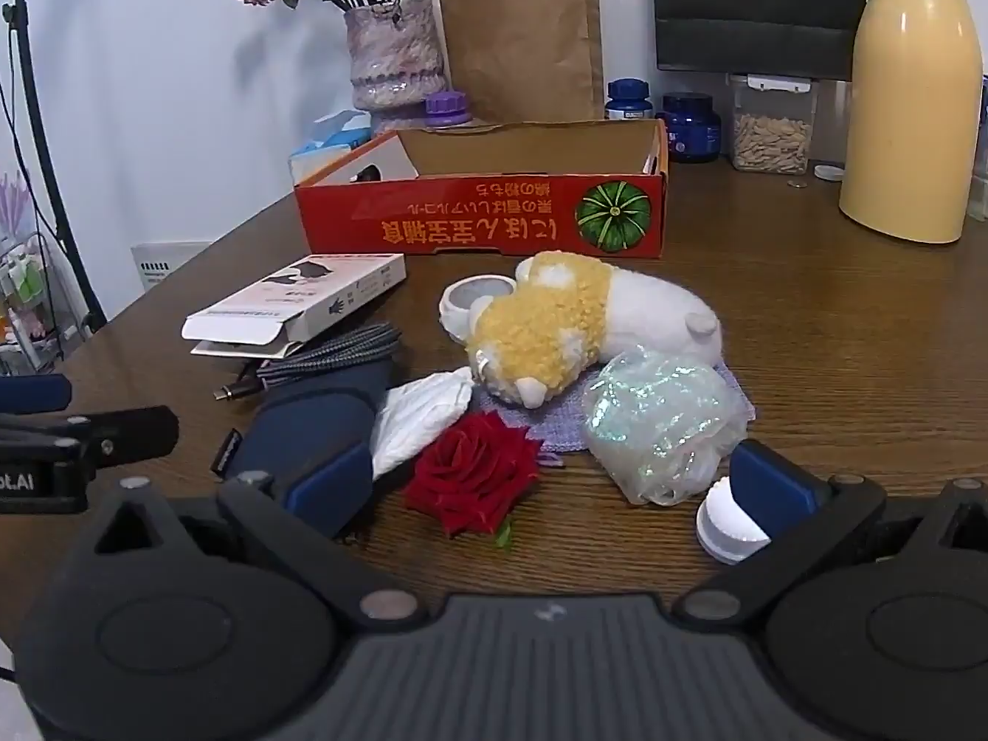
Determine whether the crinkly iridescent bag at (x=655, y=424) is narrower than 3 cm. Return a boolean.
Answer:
false
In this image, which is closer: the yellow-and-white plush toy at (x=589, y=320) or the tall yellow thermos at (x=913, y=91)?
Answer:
the yellow-and-white plush toy
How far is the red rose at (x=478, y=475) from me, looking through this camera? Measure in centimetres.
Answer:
around 21.3 cm
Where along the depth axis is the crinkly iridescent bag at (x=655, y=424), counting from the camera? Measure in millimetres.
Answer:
around 206 mm
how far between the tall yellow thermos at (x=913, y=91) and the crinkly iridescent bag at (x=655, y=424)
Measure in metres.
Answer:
around 0.408 m
